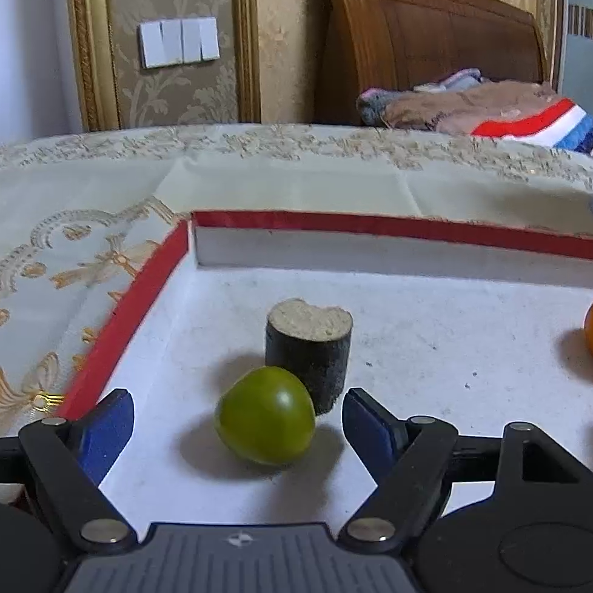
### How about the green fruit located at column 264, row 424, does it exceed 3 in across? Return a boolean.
false

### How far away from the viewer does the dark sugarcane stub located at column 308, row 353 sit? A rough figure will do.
6 in

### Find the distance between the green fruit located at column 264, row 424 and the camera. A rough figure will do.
6 in

